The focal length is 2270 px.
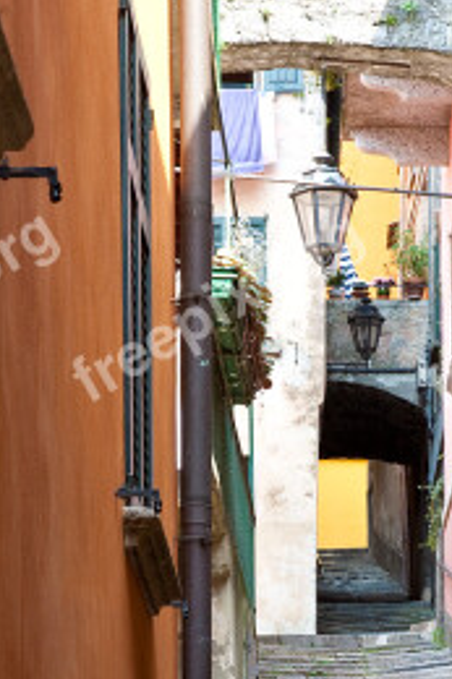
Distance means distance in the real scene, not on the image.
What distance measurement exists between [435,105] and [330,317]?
577 centimetres

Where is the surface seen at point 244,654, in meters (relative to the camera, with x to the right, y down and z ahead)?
(0.12, 2.16, 15.51)

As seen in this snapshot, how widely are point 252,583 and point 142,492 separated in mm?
9016

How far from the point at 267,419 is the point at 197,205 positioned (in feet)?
50.0

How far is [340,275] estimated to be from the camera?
29675mm

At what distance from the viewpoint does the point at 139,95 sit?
27.1ft

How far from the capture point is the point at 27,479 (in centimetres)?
518

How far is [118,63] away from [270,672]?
14177 millimetres

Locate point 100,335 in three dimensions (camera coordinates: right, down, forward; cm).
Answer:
(-38, -1, 684)

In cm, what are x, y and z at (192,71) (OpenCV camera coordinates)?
(-14, -113, 960)

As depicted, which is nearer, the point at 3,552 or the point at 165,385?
the point at 3,552

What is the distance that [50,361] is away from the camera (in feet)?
18.7

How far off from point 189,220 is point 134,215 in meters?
1.70

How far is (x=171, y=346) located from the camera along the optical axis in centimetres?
944

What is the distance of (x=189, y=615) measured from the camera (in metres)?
9.28

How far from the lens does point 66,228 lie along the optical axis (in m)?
5.99

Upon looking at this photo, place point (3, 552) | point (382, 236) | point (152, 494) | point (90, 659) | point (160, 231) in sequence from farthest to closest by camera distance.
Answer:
point (382, 236)
point (160, 231)
point (152, 494)
point (90, 659)
point (3, 552)

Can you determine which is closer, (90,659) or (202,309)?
(90,659)

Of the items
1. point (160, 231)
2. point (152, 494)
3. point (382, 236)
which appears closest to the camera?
point (152, 494)

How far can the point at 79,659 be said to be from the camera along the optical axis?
6.19m

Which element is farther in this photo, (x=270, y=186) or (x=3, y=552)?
(x=270, y=186)

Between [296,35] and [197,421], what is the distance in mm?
7262

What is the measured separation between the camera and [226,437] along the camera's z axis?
13150mm
